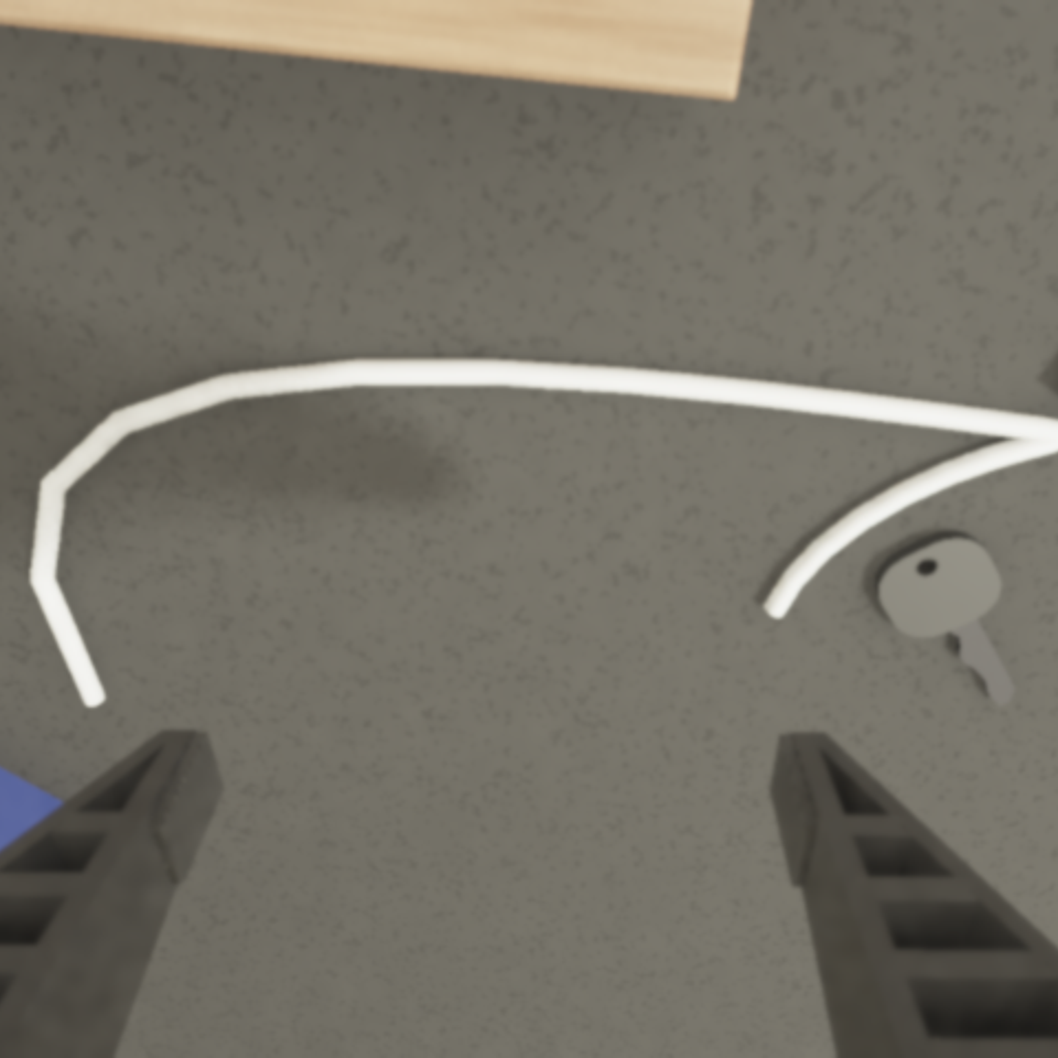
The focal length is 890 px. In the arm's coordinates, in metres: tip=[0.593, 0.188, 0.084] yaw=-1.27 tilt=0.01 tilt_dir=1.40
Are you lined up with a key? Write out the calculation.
Key: at (946, 598)
Going straight down, the gripper lands at: (522, 517)
Offset right in the image ≈ 0.081 m
Offset up in the image ≈ -0.016 m
Image right, in the arm's axes = (cos(yaw), sin(yaw)) = (cos(-1.27), sin(-1.27)) = (0.296, -0.955)
Image up, in the arm's axes = (-sin(yaw), cos(yaw)) = (0.955, 0.296)
Move = offset right × image right + offset up × image up = 0.081 × (0.296, -0.955) + (-0.016) × (0.955, 0.296) = (0.009, -0.082) m
New position = tip + move = (0.593, 0.188) + (0.009, -0.082) = (0.602, 0.106) m
Distance to move = √(0.009² + (-0.082)²) = 0.082 m
Lined up (within 0.02 m)? 0.082 ≥ 0.02, so no
